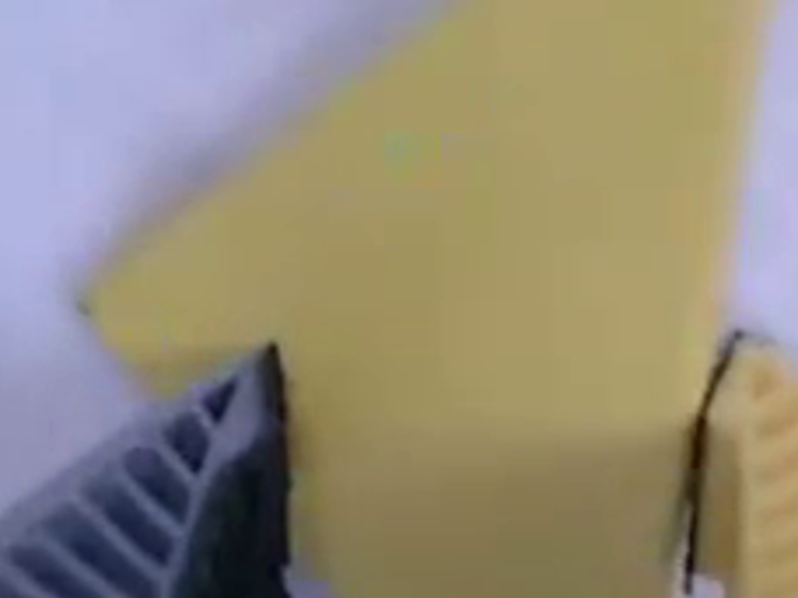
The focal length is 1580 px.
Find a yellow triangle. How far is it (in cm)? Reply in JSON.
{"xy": [481, 239], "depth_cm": 11.5}
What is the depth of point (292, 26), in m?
0.117
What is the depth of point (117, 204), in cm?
12.3
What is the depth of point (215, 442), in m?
0.110
